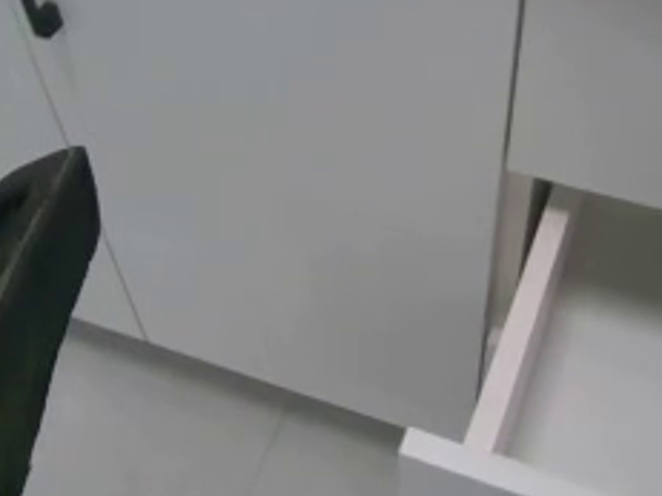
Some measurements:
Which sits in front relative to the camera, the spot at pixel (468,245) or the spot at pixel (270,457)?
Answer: spot at pixel (468,245)
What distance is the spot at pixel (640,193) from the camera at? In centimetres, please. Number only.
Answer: 60.7
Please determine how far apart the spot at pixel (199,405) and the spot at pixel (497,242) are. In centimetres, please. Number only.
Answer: 53.6
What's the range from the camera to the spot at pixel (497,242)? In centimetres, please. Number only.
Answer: 70.6
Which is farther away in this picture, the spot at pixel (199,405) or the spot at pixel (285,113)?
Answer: spot at pixel (199,405)
